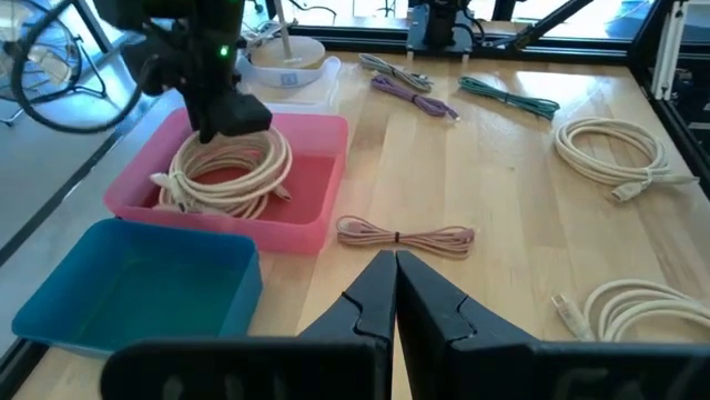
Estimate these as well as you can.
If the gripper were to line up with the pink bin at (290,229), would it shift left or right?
left
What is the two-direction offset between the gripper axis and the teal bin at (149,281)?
left 245 millimetres, down 163 millimetres
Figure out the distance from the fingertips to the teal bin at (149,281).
383 millimetres
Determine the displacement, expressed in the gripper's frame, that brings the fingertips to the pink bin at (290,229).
left 82 millimetres, down 97 millimetres, forward 244 millimetres
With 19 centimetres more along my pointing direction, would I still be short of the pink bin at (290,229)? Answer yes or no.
yes
